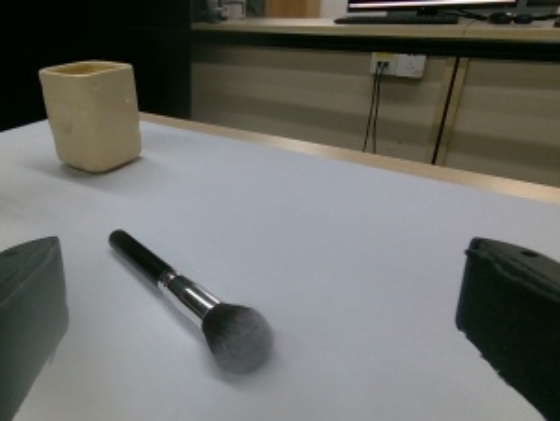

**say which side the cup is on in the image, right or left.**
Left

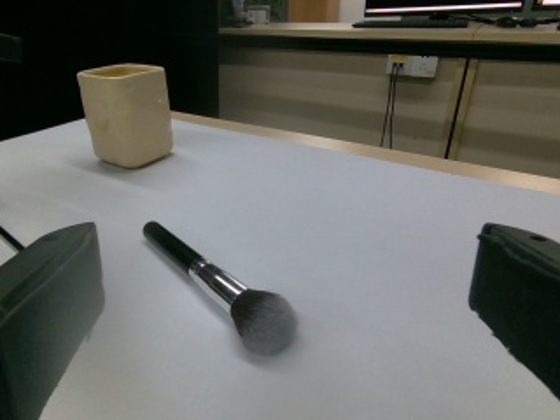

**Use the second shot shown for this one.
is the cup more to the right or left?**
Left

